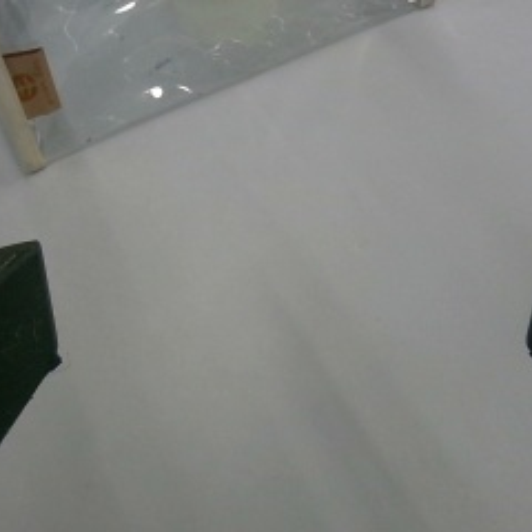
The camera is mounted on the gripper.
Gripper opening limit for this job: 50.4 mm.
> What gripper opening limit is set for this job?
50.4 mm
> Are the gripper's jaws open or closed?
They are open, set wide apart.
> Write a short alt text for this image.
Close view of a plain, light-coloured surface between dark gripper tips, with shiny see-through plastic nearby.
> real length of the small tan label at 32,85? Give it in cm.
2.9 cm
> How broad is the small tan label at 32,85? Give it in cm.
1.5 cm
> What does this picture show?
A mostly bare pale surface with part of a clear plastic item at the top and dark gripper parts at the left and right edges.
